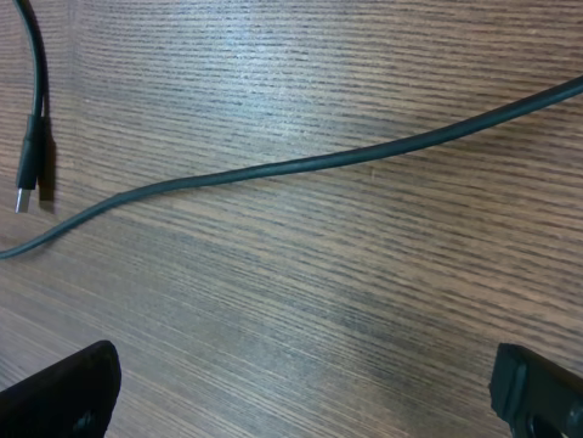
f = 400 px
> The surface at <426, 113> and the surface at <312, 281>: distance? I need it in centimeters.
7.0cm.
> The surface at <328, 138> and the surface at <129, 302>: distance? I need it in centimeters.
12.9cm.
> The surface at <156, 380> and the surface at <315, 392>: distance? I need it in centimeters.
8.7cm.
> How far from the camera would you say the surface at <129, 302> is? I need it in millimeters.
195mm.
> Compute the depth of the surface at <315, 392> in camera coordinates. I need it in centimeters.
15.2cm.
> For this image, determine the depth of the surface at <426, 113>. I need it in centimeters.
11.9cm.
